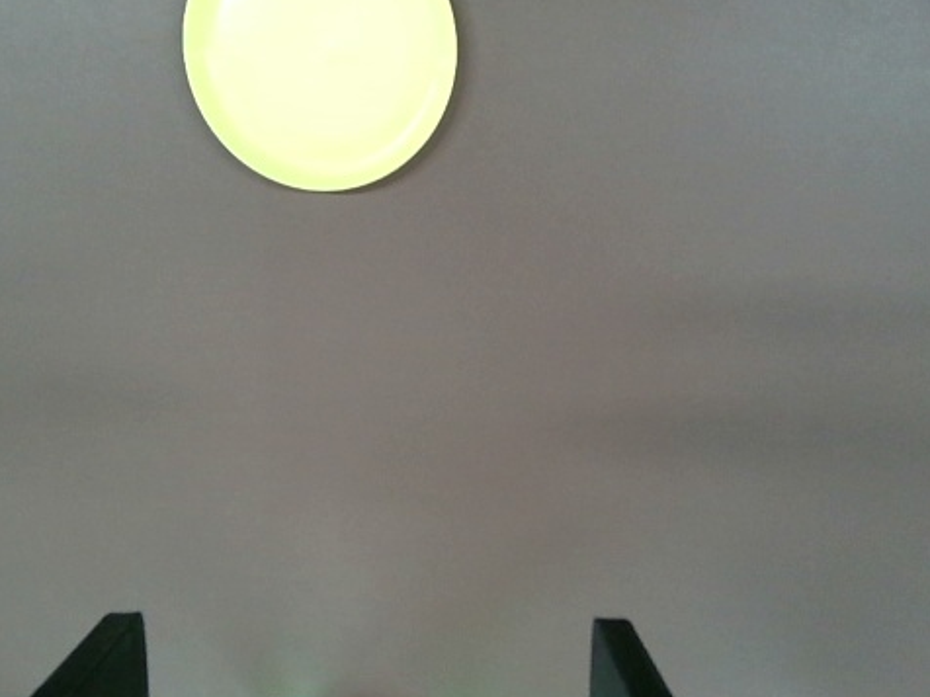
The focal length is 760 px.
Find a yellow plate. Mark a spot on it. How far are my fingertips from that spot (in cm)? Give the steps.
Where the fingertips would meet: at (377, 637), depth ≈ 16.4 cm
Yellow plate: at (319, 28), depth ≈ 51.2 cm
Ahead = object depth − fingertip depth = 51.2 − 16.4 = 34.8 cm
Right of the fingertips ≈ -6.2 cm
Down from the fingertips ≈ -28.7 cm
Distance = √(ahead² + right² + down²) = √(34.8² + (-6.2)² + (-28.7)²) = 45.5 cm
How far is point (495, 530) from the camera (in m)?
0.64
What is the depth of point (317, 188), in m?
0.54
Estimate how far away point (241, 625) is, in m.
0.68
